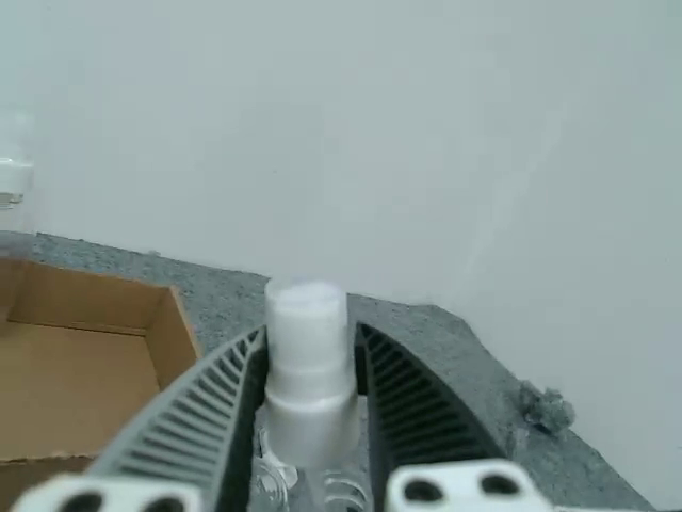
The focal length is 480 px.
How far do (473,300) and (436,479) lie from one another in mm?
749

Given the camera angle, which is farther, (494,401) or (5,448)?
(494,401)

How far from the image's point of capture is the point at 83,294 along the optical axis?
34.9 centimetres

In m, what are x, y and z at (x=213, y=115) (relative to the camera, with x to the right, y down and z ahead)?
(-0.123, -0.141, 0.473)

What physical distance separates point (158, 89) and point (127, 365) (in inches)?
9.69

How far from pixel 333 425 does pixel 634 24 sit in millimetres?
720

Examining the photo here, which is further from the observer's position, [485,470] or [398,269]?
[398,269]

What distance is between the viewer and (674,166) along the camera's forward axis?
0.58 metres

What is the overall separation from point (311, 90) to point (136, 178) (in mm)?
199

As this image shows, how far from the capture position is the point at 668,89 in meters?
0.58

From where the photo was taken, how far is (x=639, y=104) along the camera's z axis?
0.61 metres

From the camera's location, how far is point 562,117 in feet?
2.26

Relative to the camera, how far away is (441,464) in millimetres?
82

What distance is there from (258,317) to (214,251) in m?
0.10

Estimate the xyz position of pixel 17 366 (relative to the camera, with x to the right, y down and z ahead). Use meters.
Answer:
(-0.206, 0.069, 0.309)

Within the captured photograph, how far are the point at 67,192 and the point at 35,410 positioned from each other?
9.04 inches

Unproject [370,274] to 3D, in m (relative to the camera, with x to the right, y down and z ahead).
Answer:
(0.046, 0.023, 0.699)

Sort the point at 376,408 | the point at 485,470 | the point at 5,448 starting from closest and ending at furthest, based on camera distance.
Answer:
1. the point at 485,470
2. the point at 376,408
3. the point at 5,448

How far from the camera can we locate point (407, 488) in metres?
0.07

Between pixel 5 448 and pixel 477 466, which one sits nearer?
pixel 477 466

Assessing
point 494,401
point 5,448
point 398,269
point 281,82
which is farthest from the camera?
point 398,269

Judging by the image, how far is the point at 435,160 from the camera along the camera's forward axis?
64.0 cm

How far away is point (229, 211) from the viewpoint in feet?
1.76
